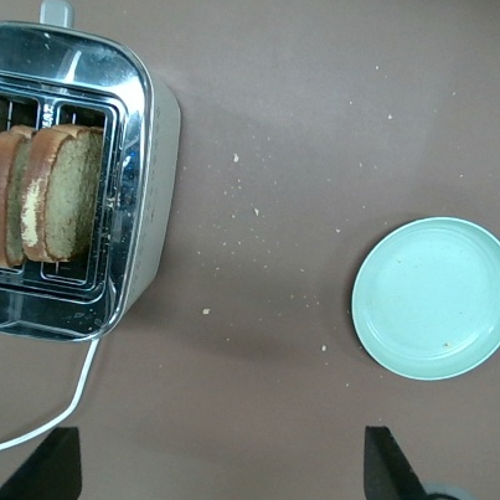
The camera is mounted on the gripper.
lateral delta fingertips to the toaster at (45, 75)
Answer in cm. Round it. Format: JSON Use signs: + is right.
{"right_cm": -15}
Given the gripper's current pointing direction, how far ahead of the fingertips is the toaster? Answer in cm. Round it. Format: JSON
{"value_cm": 21}
The bread slice at (65, 165) closer than 35 cm to the fingertips? Format: JSON
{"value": true}
camera image wise should i go up or down to be aiming at the toaster
Format: JSON
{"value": "up"}
